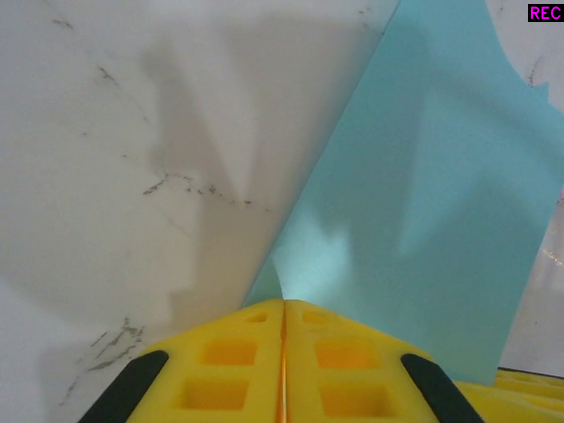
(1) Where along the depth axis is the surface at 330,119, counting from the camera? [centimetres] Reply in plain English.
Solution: 8.7 cm or so.
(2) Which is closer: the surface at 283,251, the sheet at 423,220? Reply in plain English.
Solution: The surface at 283,251, I think.
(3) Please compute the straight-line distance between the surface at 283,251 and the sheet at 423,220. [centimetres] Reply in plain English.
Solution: They're about 5.0 cm apart.
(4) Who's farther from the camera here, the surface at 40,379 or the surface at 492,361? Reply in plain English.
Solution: It would be the surface at 492,361.
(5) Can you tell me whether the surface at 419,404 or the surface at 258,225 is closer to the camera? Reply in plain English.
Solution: That would be the surface at 419,404.
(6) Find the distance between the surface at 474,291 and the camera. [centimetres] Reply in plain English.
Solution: It's about 13.1 cm away.
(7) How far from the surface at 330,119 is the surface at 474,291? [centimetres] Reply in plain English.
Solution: Roughly 9.3 cm.
